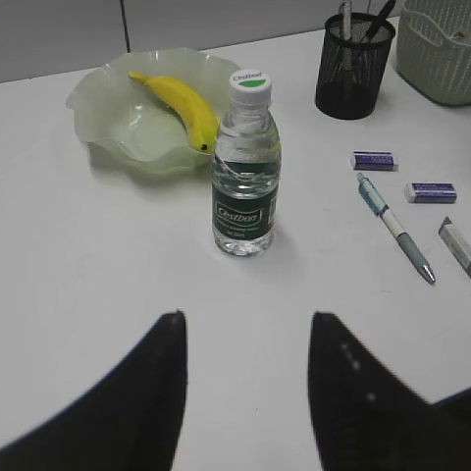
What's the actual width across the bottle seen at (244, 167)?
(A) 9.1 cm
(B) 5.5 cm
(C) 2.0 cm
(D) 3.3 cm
B
